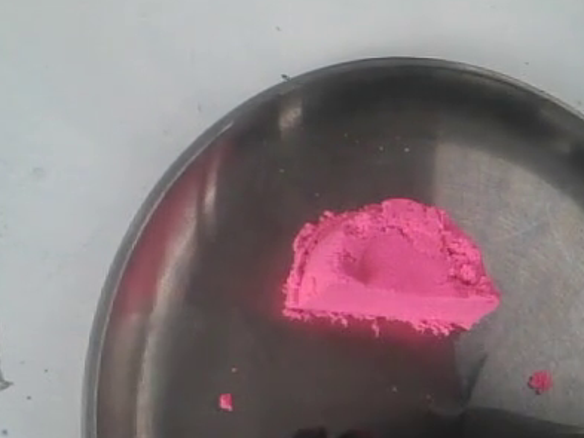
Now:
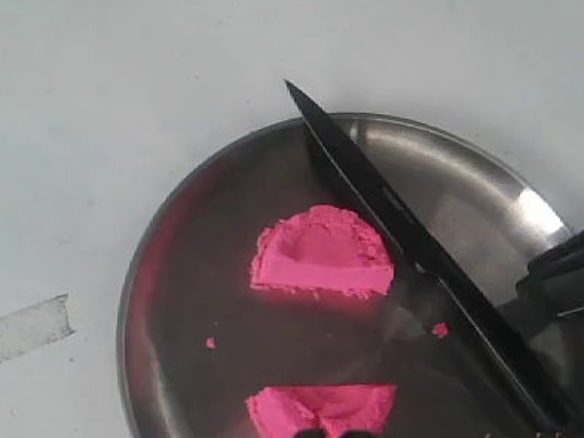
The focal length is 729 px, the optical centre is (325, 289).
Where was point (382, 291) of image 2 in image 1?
[467, 325]
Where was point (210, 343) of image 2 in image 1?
[225, 403]
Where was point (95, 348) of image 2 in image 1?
[45, 411]
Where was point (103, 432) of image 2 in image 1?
out of view
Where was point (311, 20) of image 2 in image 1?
out of view
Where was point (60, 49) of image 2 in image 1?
out of view
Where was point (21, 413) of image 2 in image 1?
out of view
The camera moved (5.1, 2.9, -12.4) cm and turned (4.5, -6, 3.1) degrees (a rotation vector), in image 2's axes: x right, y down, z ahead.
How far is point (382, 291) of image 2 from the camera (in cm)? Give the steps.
Match in image 1: (467, 325)
Lens distortion: small
Corrected for the turn = (467, 325) rotated by (-4.5, 6, -3.1) degrees = (553, 374)
Disparity in x = 553 − 382 = 171 px
Pixels from centre = 553 − 325 = 228 px
Depth = (focal length × move right − pixels from centre × move ahead) ÷ disparity = (729 × 5.1 − 228 × (-12.4)) ÷ 171 = (3717.9 − (-2827.2)) ÷ 171 = 6545.1 ÷ 171 = 38.3 cm
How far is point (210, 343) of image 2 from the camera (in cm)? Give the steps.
Match in image 1: (225, 403)
Lens distortion: small
Corrected for the turn = (225, 403) rotated by (-4.5, 6, -3.1) degrees = (309, 465)
Disparity in y = 465 − 343 = 122 px
Pixels from centre = 465 − 289 = 176 px
Depth = (focal length × move down − pixels from centre × move ahead) ÷ disparity = (729 × 2.9 − 176 × (-12.4)) ÷ 122 = (2114.1 − (-2182.4)) ÷ 122 = 4296.5 ÷ 122 = 35.2 cm
